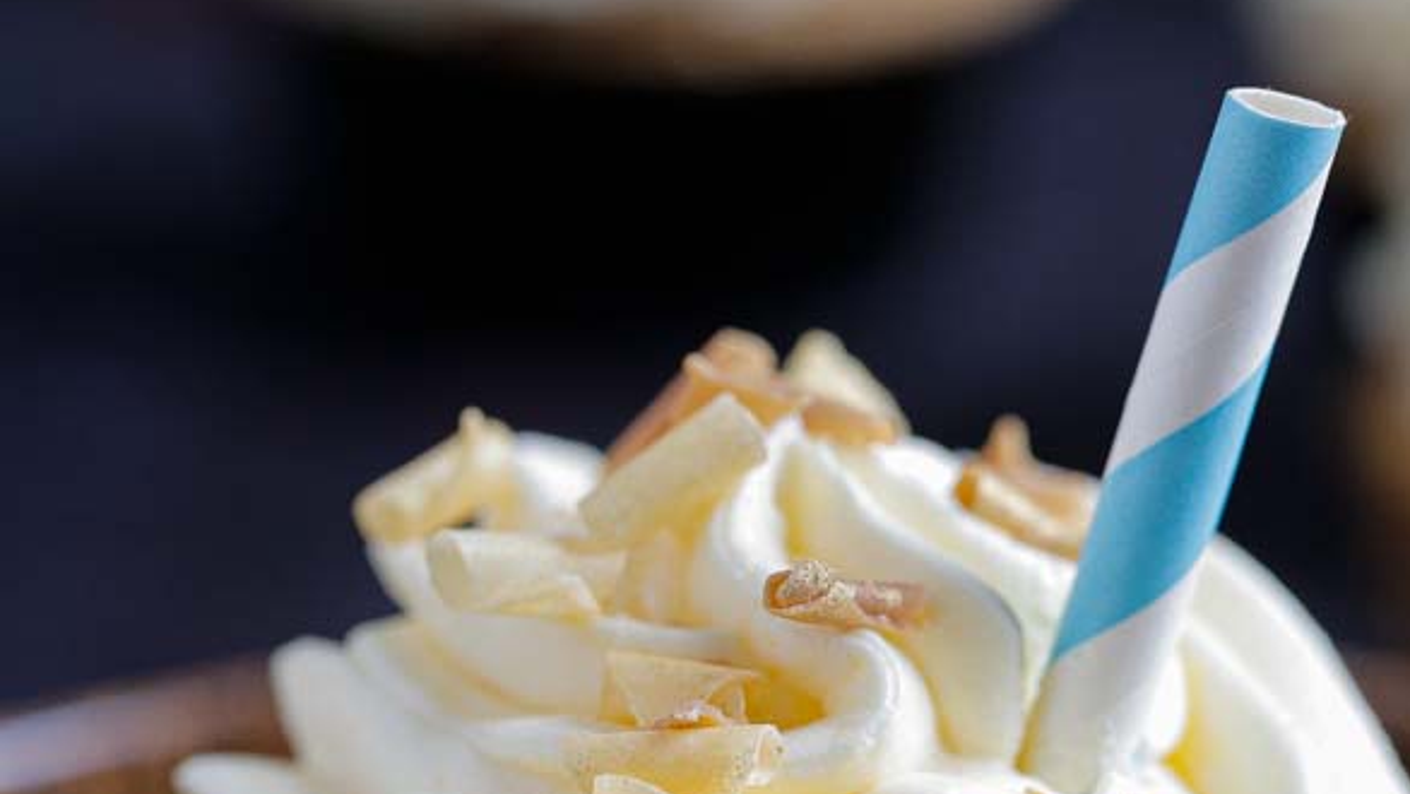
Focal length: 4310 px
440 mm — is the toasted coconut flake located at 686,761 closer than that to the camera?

yes

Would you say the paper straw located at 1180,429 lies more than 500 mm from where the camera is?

no

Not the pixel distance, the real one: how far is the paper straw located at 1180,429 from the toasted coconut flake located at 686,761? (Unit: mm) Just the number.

32

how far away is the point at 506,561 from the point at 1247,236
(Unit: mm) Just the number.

44

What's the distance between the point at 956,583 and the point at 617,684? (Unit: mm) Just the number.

20

